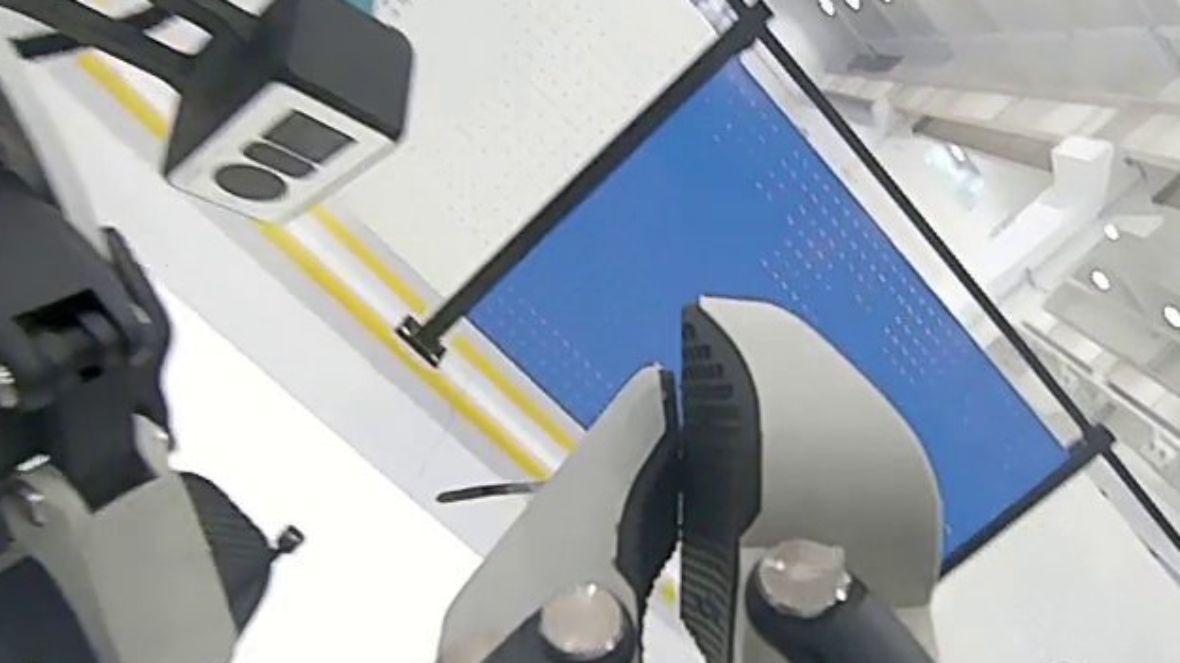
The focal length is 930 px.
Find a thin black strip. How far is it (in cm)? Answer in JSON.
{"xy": [746, 31], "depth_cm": 160.2}
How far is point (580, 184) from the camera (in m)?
1.692
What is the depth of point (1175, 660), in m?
2.414
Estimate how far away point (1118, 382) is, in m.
6.298
